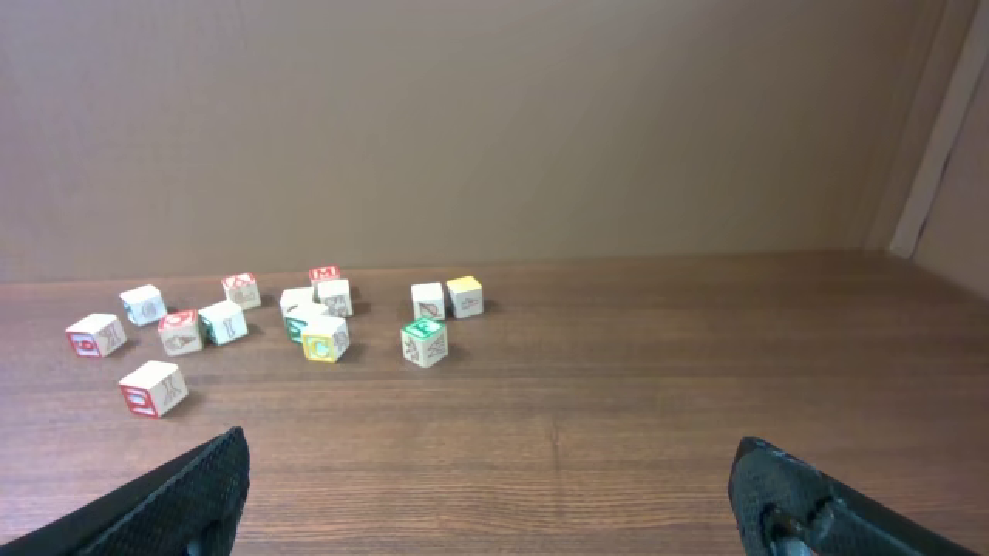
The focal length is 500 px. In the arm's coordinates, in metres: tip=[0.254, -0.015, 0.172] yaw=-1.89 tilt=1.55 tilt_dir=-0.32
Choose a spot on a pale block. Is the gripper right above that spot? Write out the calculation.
Pale block: at (424, 334)
Going straight down, the gripper lands: below the image
Offset right in the image ≈ -0.061 m
Offset up in the image ≈ 0.298 m
Image right, in the arm's axes = (cos(yaw), sin(yaw)) = (cos(-1.89), sin(-1.89)) = (-0.314, -0.949)
Image up, in the arm's axes = (-sin(yaw), cos(yaw)) = (0.949, -0.314)
Move = offset right × image right + offset up × image up = -0.061 × (-0.314, -0.949) + 0.298 × (0.949, -0.314) = (0.302, -0.036) m
Target = tip + move = (0.254, -0.015) + (0.302, -0.036) = (0.556, -0.051) m
Distance to move = √(0.302² + (-0.036)²) = 0.304 m
Lined up (within 0.02 m)? 0.304 ≥ 0.02, so no
